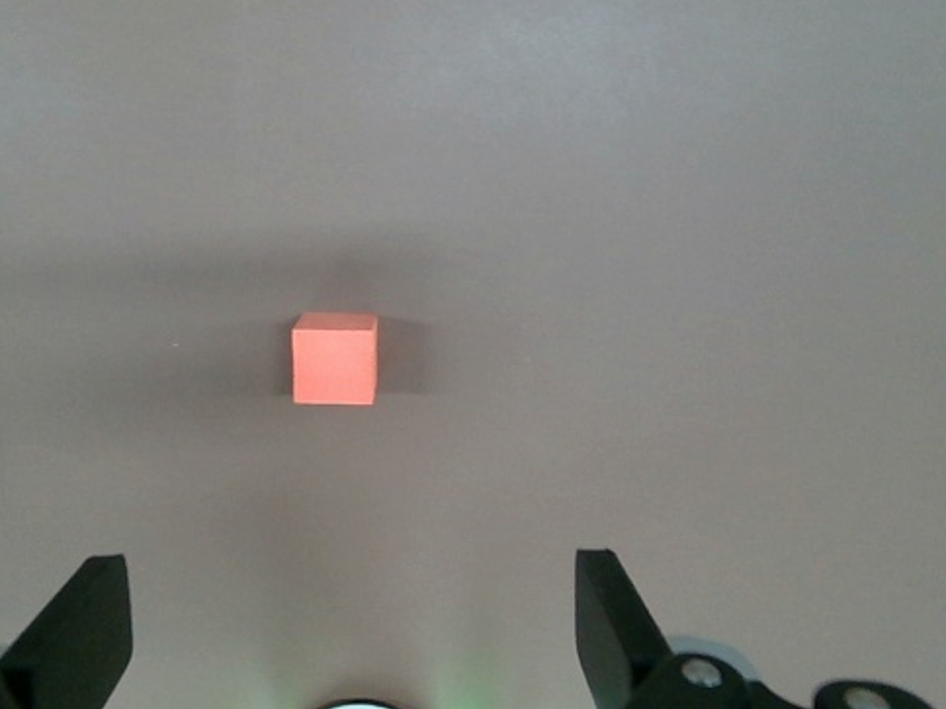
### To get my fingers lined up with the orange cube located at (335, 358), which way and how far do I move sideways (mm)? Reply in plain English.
The lateral move that lines the hand up with the orange cube located at (335, 358) is 38 mm to the left.

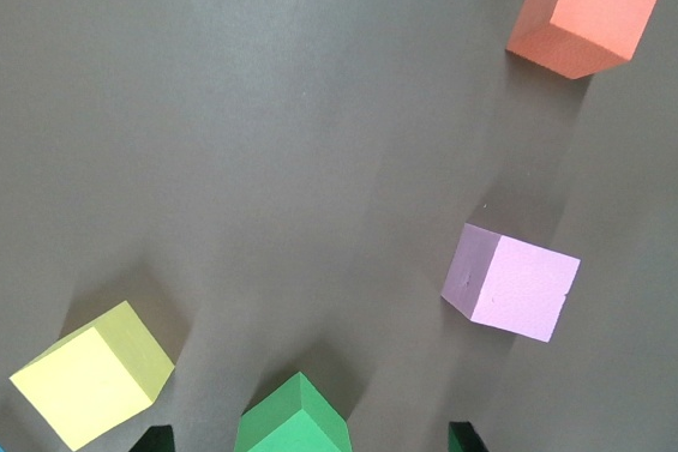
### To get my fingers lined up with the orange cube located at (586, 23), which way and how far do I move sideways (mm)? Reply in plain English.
The lateral move that lines the hand up with the orange cube located at (586, 23) is 160 mm to the right.

